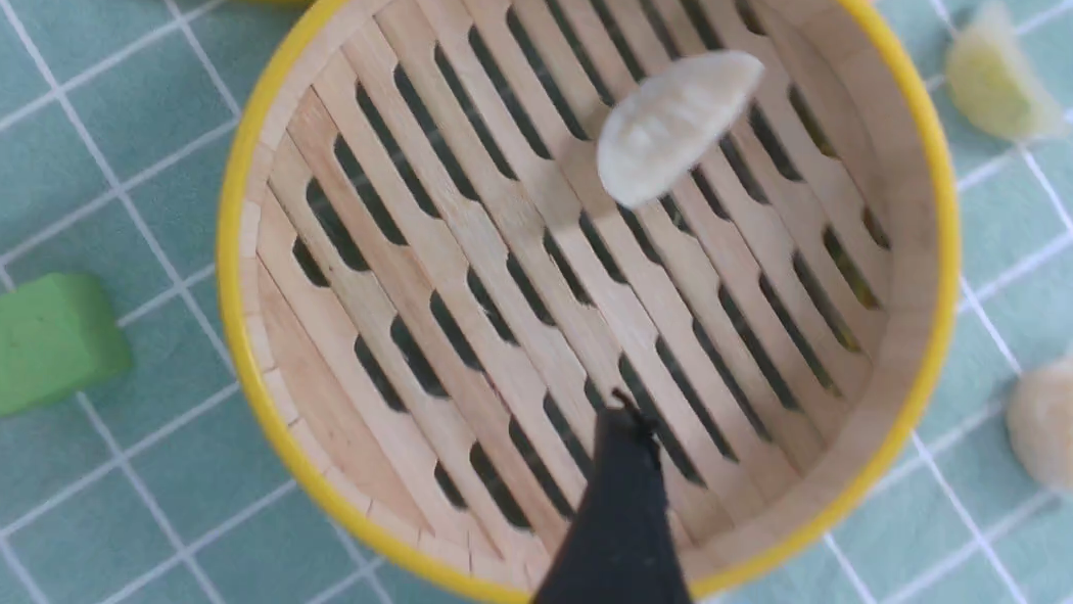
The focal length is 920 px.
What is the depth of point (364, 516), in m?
0.27
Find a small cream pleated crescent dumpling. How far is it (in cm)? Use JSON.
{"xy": [664, 125], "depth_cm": 31.3}
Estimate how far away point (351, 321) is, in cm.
30.3
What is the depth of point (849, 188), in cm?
31.2
